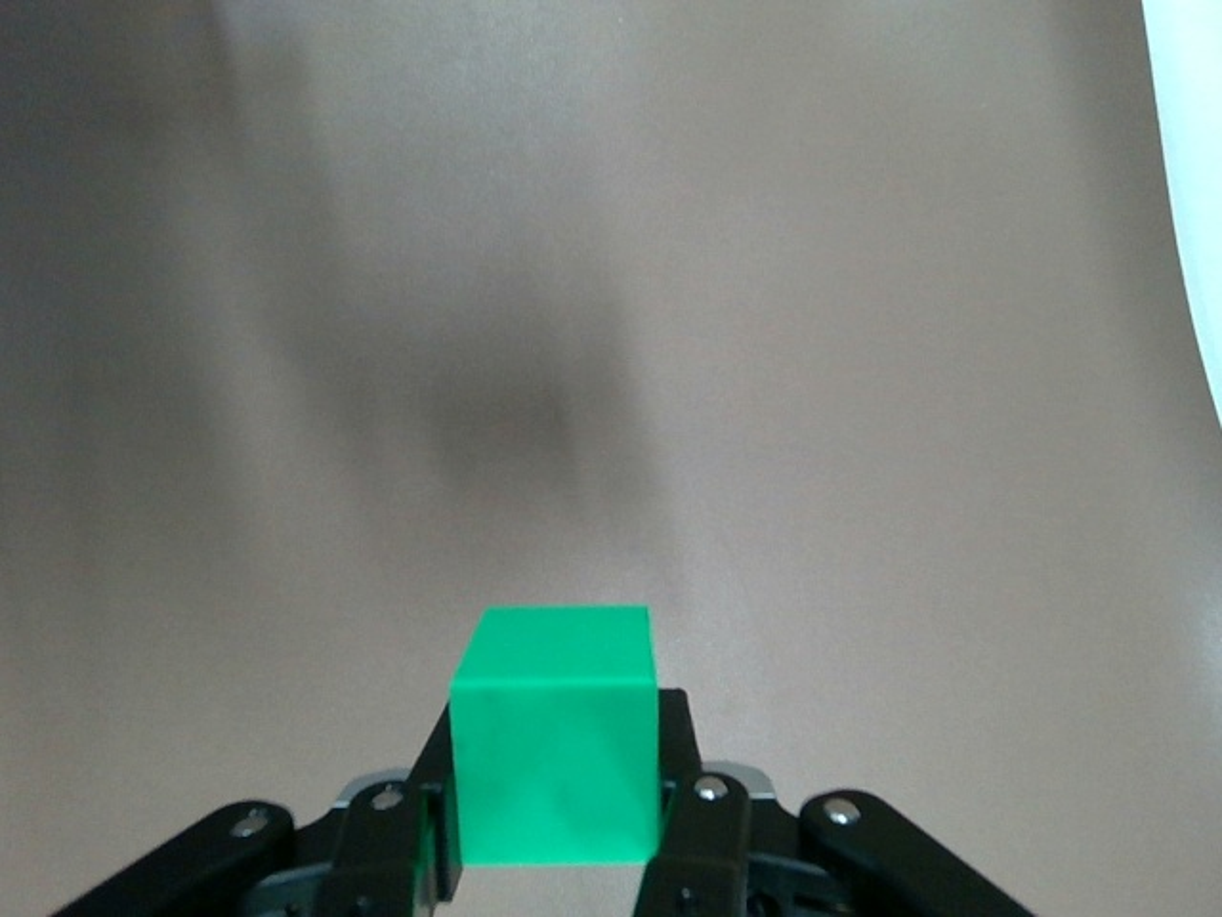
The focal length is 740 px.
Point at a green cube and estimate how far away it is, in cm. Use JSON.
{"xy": [554, 688], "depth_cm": 12.3}
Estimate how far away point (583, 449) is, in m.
0.30
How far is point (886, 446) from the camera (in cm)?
30.3
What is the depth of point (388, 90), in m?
0.30
